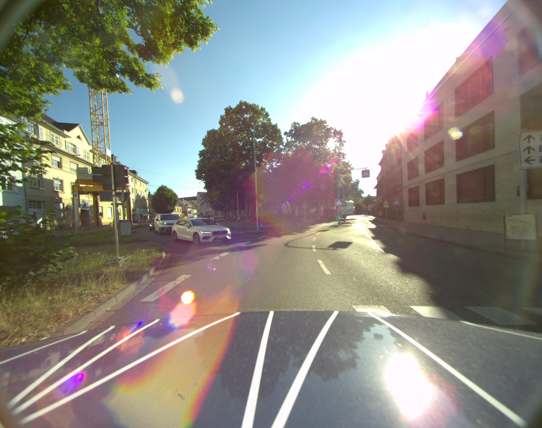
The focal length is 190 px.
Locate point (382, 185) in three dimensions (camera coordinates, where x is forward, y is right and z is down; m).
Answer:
(39.72, 23.15, -6.42)

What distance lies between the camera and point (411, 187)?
842 inches

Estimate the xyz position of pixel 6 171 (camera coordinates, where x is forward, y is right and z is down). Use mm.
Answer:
(3916, -5470, -928)

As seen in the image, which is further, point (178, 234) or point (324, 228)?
point (324, 228)

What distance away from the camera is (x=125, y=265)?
18.4 ft

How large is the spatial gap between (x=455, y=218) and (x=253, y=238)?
1465 cm

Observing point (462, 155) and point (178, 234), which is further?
point (462, 155)

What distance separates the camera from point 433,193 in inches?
671

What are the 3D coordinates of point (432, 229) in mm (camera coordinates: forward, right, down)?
(15737, 13243, 1108)

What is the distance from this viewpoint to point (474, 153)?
12155 mm

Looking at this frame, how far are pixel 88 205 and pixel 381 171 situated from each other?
58565 mm

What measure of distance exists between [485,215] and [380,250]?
27.1 ft

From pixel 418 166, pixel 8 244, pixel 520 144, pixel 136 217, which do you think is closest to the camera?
pixel 8 244

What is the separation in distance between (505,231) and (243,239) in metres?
11.9

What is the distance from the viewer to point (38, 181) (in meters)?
4.02

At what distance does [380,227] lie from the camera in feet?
70.4

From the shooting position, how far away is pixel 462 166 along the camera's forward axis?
1302 cm

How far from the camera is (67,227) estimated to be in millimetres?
29068

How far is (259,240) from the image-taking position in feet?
40.4

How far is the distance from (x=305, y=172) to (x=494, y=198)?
18.7 meters

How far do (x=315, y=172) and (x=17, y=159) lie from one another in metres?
26.0

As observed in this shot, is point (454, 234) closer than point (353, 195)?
Yes

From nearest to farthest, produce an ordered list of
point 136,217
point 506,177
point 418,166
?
point 506,177, point 418,166, point 136,217
